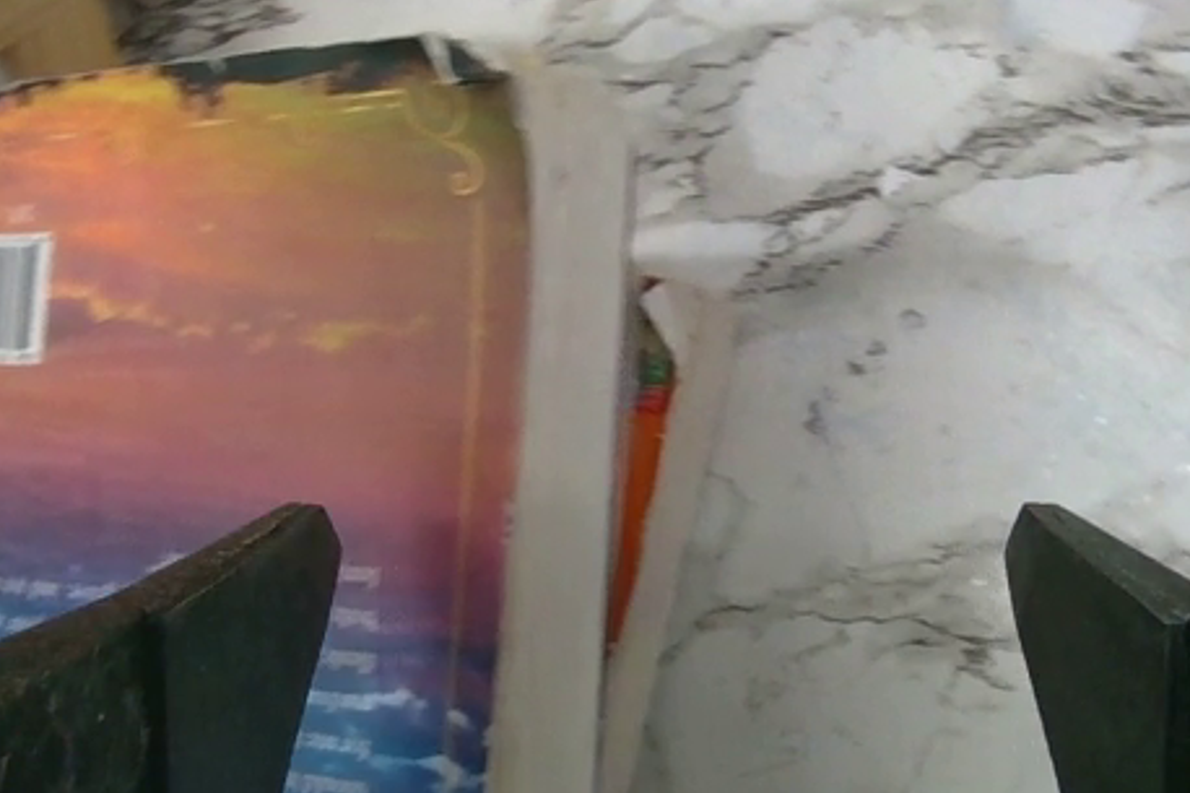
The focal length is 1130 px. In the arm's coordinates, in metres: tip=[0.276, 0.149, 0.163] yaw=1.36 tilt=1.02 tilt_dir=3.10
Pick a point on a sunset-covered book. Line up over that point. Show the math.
Sunset-covered book: pixel (190, 271)
Spot straight below the gripper: (832, 529)
Offset right in the image ≈ -0.084 m
Offset up in the image ≈ 0.041 m
Image right, in the arm's axes = (cos(yaw), sin(yaw)) = (cos(1.36), sin(1.36)) = (0.209, 0.978)
Image up, in the arm's axes = (-sin(yaw), cos(yaw)) = (-0.978, 0.209)
Move = offset right × image right + offset up × image up = -0.084 × (0.209, 0.978) + 0.041 × (-0.978, 0.209) = (-0.058, -0.074) m
Target = tip + move = (0.276, 0.149) + (-0.058, -0.074) = (0.218, 0.075) m
Length of the move = √((-0.058)² + (-0.074)²) = 0.094 m
Already lined up (within 0.02 m)? 0.094 ≥ 0.02, so no
